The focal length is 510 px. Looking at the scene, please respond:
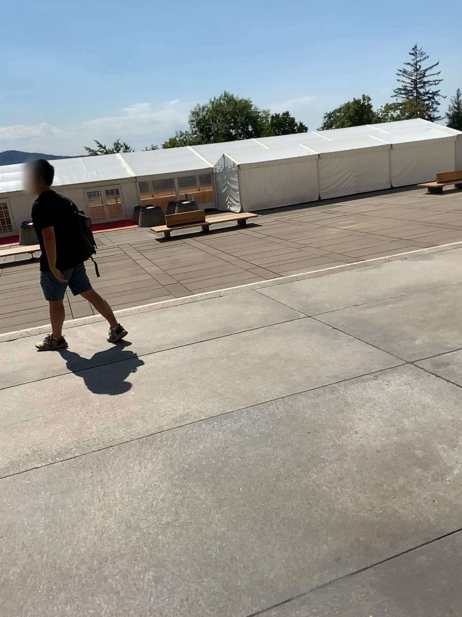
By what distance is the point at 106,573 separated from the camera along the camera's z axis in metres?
1.94

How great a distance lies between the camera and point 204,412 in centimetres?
314

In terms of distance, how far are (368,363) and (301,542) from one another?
1.77 m

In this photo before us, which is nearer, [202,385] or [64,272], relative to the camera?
[202,385]

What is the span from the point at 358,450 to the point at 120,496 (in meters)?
1.17

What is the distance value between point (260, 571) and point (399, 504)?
0.67 meters

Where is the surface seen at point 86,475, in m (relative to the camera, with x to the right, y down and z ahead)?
(-0.73, 0.89, 2.62)

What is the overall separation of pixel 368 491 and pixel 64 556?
4.23 feet

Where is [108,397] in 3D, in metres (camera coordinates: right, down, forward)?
(-0.85, 0.67, 3.56)

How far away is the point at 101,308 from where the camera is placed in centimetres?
459

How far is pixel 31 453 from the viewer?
289 cm

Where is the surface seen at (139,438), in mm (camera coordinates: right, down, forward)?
(-515, 779, 2910)

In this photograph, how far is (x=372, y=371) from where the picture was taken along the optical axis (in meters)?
3.40

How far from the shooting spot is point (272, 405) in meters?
3.12

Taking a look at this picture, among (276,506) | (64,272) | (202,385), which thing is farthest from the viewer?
(64,272)

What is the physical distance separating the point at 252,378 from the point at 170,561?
170 cm

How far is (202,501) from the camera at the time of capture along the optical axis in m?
2.28

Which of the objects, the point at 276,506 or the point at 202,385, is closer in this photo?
the point at 276,506

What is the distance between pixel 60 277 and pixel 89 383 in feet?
3.79

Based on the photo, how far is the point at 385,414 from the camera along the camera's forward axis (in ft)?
9.28

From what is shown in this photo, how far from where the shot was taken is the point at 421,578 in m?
1.75

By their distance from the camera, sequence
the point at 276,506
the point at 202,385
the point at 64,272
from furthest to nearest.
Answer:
the point at 64,272
the point at 202,385
the point at 276,506
